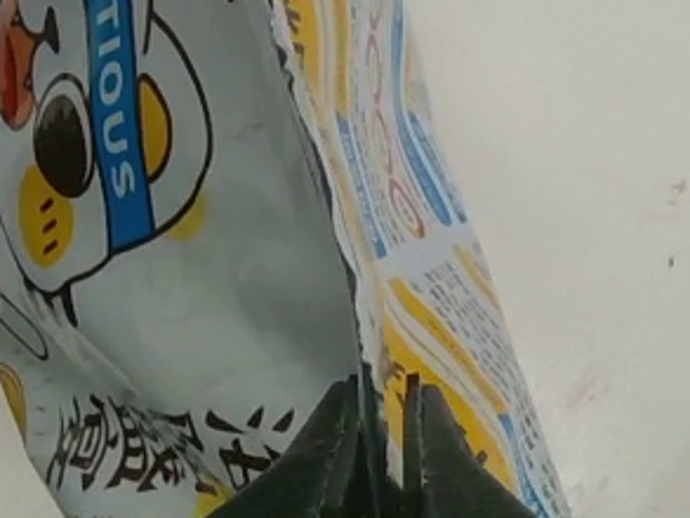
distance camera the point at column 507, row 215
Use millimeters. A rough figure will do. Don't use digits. four hundred thirty-three millimetres
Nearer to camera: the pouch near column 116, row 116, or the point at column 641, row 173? the pouch near column 116, row 116
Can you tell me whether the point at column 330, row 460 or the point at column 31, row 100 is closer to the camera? the point at column 330, row 460
